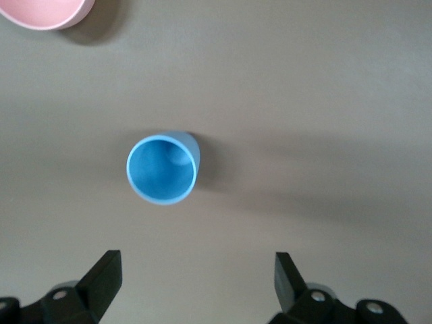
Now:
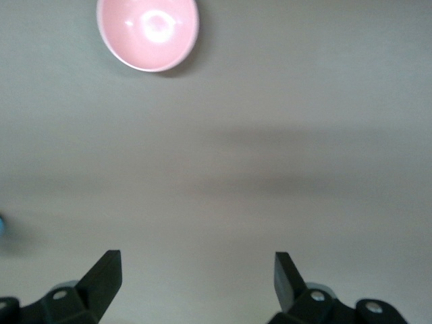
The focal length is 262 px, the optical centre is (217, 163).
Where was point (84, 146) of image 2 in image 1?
out of view
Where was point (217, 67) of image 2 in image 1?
[137, 38]
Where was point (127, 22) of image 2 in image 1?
out of view
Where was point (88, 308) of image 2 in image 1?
on the gripper
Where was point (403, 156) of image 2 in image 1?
[371, 175]
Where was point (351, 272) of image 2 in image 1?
hidden
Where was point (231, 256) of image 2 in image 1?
[155, 268]
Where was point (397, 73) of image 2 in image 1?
[368, 65]
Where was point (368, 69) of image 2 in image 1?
[330, 57]
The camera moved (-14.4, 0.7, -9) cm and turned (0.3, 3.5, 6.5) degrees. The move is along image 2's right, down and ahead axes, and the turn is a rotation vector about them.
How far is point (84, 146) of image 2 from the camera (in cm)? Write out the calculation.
Match in image 1: out of view, so can't triangulate
Depth ≈ 46.1 cm
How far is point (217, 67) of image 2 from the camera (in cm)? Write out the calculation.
Match in image 1: (137, 38)
Lens distortion: small
Corrected for the turn = (137, 38) rotated by (-0.3, -3.5, -6.5) degrees = (105, 48)
Parallax in x = 105 - 217 = -112 px
Pixels from centre = 105 - 217 = -112 px
Depth = (focal length · move right - pixels from centre · move ahead) / parallax = (262 · (-14.4) - (-112) · (-9)) / (-112) = (-3772.8 - 1008) / (-112) = -4780.8 / (-112) = 42.7 cm
